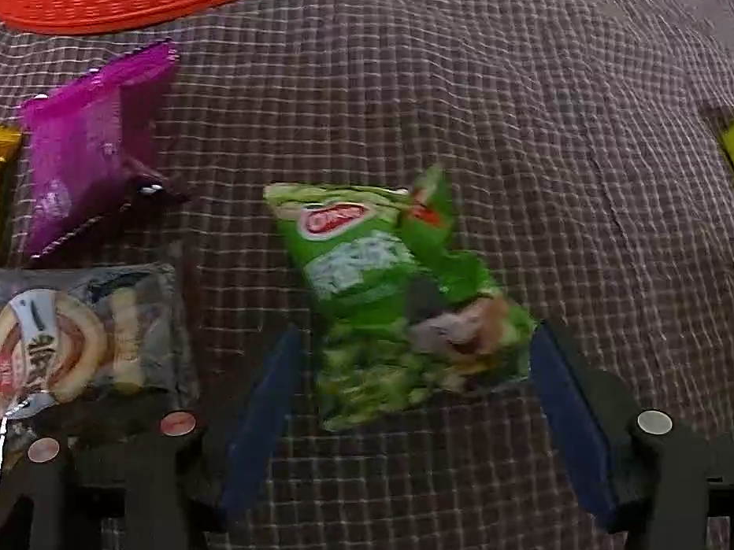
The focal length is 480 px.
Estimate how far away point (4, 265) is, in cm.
11.3
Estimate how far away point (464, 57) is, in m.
0.204
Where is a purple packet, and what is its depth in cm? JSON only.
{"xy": [92, 150], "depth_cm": 11.3}
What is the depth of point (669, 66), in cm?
23.9
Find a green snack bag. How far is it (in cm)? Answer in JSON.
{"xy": [416, 314], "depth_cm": 11.9}
